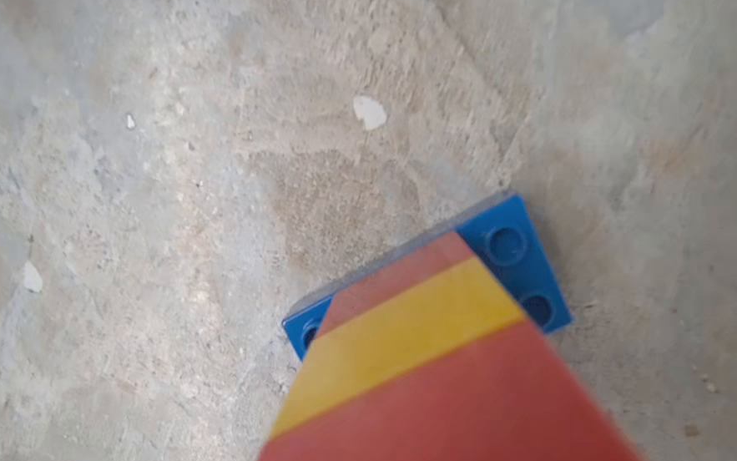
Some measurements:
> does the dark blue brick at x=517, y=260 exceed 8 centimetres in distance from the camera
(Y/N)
Y.
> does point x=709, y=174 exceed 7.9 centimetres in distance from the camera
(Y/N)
Y.
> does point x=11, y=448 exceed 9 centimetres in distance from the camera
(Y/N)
Y.
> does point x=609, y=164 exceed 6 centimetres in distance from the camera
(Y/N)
Y.
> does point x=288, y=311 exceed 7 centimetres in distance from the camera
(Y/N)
Y.
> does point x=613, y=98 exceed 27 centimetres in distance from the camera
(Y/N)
N.
